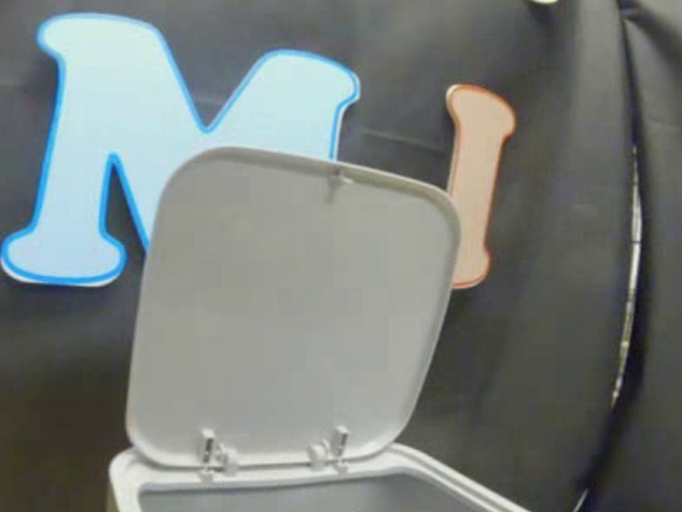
foreground pick, pixel [23, 408] vs pixel [382, 155]:
pixel [23, 408]
distance to pixel [491, 268] minus distance to pixel [380, 287] (cm):
49.2
distance from pixel [236, 429] to pixel [23, 408] (cm):
31.5
pixel [264, 167] observed depth (cm):
31.5
